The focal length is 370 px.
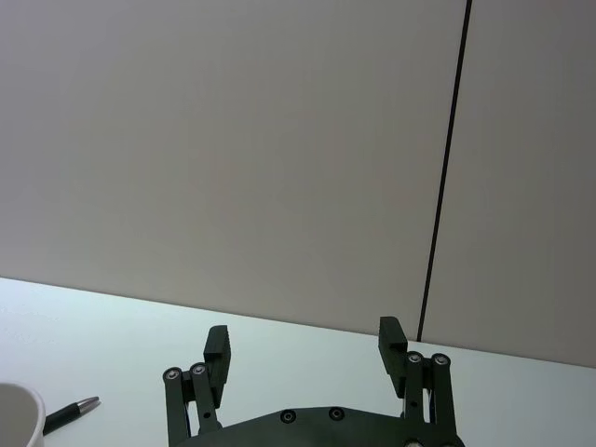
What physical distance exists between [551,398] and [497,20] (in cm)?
32.5

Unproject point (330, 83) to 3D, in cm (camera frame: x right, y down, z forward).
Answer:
(3.2, -12.9, 33.4)

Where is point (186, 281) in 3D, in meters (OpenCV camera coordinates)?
(-0.133, 0.071, 0.451)

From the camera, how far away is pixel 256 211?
39.6 centimetres

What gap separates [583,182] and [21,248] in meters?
0.66

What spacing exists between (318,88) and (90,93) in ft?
0.84

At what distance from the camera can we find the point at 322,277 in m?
0.40

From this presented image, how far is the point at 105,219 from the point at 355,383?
34.8cm

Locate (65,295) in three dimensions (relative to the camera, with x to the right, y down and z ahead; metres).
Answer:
(-0.304, 0.095, 0.482)

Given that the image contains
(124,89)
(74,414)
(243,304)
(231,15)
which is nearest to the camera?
(74,414)

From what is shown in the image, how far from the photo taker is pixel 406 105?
325mm

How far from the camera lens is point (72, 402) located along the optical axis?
32.5cm

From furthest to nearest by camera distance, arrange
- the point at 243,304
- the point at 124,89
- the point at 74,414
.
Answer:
the point at 243,304 > the point at 124,89 > the point at 74,414

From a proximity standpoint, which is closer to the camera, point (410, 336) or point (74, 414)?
point (74, 414)

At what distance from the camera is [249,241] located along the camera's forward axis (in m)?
0.41

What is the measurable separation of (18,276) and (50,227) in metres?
0.11

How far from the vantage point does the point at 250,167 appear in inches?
15.00

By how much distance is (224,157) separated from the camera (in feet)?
1.26

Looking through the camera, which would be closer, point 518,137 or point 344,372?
point 518,137

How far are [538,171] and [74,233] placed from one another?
524 mm

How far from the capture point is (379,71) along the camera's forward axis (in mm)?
321

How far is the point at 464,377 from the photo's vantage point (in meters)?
0.35

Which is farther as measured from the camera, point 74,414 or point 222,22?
point 222,22
